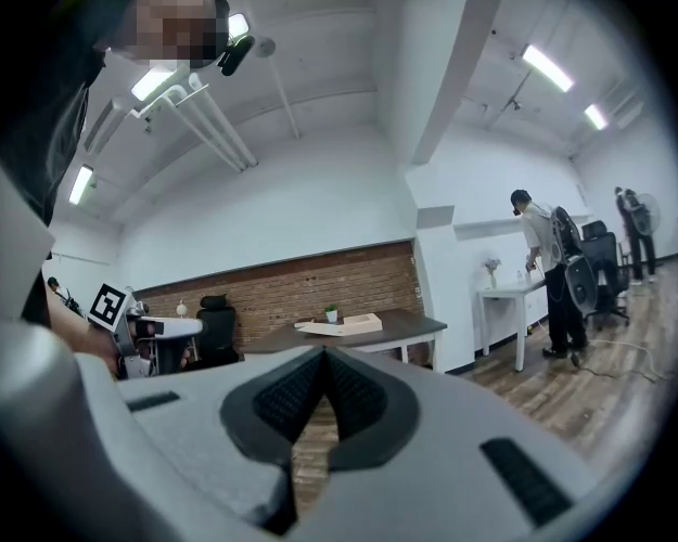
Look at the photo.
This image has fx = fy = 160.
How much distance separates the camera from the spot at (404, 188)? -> 1.471 m
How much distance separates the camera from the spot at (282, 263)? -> 1.729 m
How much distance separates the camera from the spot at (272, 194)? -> 1.686 m
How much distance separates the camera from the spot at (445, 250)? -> 1.443 m
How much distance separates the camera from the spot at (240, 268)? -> 1.638 m
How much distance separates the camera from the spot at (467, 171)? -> 1.599 m
